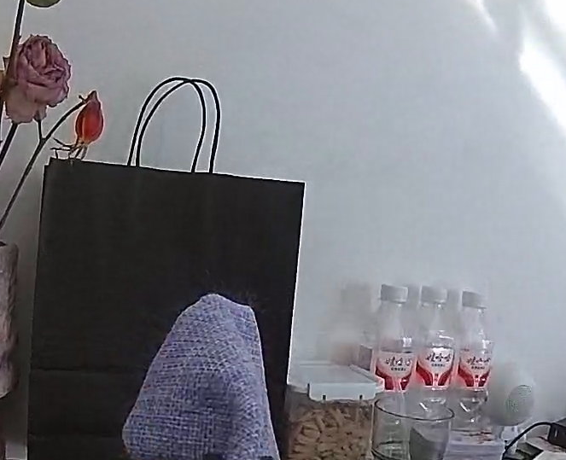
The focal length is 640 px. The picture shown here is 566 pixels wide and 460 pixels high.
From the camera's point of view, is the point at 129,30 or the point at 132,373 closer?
the point at 132,373

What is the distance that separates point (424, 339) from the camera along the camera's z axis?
0.777 m

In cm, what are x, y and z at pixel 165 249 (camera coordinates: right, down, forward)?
(-11.4, 1.8, 61.1)

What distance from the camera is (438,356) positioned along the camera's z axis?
2.534 feet

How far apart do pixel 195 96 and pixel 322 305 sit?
291 millimetres

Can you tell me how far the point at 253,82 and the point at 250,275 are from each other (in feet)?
0.816

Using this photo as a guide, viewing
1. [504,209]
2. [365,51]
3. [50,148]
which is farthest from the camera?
[504,209]

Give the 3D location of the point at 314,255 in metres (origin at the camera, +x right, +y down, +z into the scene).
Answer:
(0.038, 0.030, 0.769)

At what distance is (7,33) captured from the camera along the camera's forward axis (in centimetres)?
65.1

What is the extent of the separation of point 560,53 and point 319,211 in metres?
0.475

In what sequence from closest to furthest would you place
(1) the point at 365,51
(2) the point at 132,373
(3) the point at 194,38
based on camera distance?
(2) the point at 132,373
(3) the point at 194,38
(1) the point at 365,51

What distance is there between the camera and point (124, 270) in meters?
0.598

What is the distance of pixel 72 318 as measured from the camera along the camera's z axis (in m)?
0.578

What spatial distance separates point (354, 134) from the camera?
783 millimetres

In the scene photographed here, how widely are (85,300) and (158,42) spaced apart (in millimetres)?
313

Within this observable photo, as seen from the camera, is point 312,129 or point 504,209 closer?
point 312,129

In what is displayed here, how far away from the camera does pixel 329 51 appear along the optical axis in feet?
2.530

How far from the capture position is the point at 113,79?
691 mm

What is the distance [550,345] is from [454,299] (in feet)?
0.681

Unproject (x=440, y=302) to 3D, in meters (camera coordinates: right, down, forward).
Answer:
(0.202, 0.089, 0.792)

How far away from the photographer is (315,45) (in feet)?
2.511

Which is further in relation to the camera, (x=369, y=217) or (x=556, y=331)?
(x=556, y=331)

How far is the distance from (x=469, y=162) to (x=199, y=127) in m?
0.366
